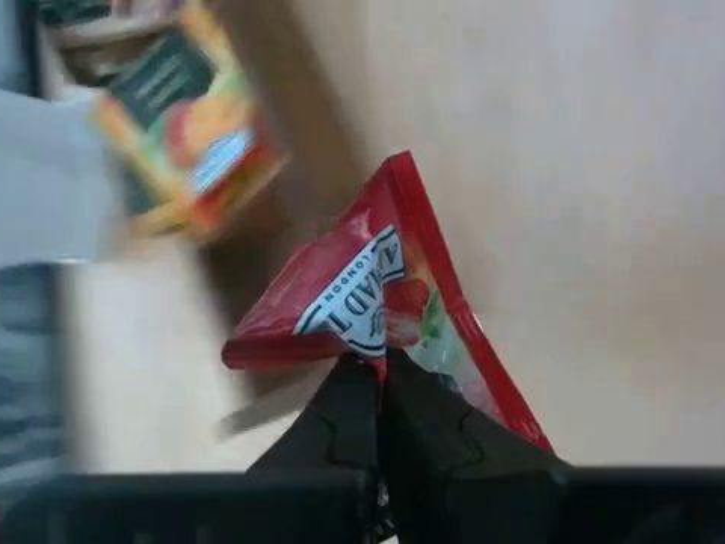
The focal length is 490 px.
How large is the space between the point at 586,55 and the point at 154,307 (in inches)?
11.00

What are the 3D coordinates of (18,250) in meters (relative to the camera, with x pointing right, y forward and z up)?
(-0.228, 0.304, 0.015)

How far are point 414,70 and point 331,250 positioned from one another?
4.90 inches

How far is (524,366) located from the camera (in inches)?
7.02

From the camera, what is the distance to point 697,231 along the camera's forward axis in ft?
0.486

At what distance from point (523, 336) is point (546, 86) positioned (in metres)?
0.086

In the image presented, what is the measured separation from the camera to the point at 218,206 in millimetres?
198

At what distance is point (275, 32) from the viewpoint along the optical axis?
0.240 metres

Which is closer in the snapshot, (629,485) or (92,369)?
(629,485)

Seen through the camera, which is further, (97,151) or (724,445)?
(97,151)

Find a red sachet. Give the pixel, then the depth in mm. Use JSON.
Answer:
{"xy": [379, 295], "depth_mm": 99}

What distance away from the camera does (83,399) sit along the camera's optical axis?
0.392m

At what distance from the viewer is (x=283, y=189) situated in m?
0.242

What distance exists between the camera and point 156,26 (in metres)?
0.194

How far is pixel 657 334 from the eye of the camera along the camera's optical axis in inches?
6.09

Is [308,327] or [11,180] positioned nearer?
[308,327]

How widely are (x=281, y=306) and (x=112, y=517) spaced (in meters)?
0.065

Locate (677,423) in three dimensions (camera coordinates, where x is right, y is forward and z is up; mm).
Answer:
(94, 153, -45)
